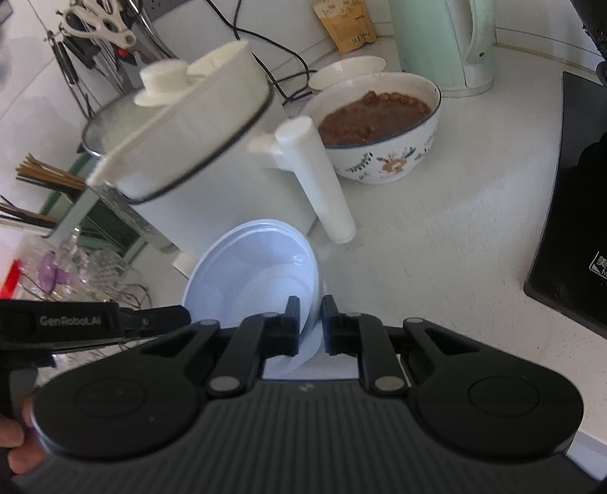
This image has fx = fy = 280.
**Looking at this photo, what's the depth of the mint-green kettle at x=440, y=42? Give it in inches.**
The camera is 10.8 in from the mint-green kettle at x=440, y=42.

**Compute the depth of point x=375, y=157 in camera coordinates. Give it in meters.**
0.222 m, roughly.

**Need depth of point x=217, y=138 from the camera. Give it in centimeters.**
17.2 cm or so.

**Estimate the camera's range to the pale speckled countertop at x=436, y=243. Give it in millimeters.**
Looks like 221 mm.

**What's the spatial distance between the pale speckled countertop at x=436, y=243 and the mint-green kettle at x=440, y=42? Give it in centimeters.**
approx 27.5 cm

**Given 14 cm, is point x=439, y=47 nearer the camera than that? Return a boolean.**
False

